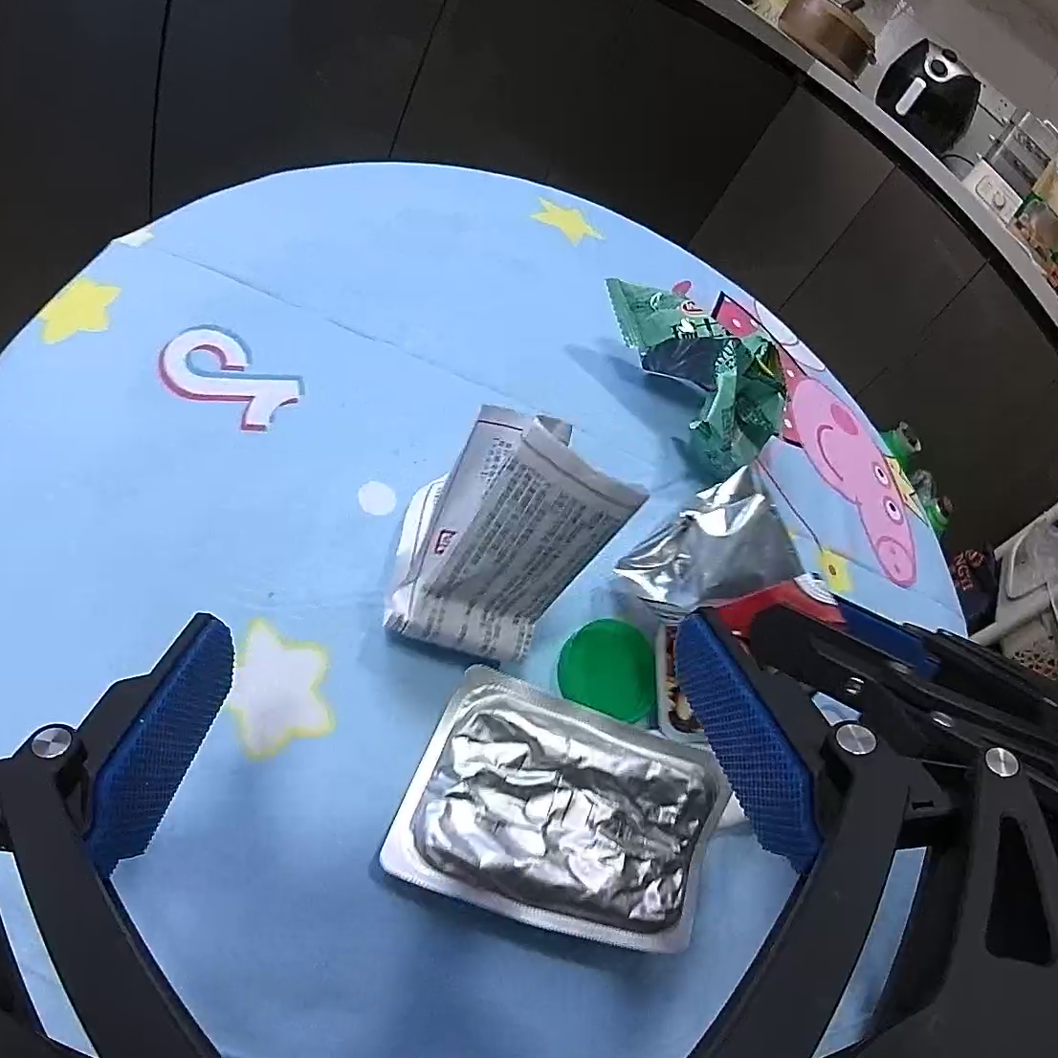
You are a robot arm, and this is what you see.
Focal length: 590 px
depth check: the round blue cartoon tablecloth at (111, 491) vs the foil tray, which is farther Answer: round blue cartoon tablecloth
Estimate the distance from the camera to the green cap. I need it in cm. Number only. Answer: 18.4
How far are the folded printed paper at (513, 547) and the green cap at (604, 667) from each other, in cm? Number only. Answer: 6.5
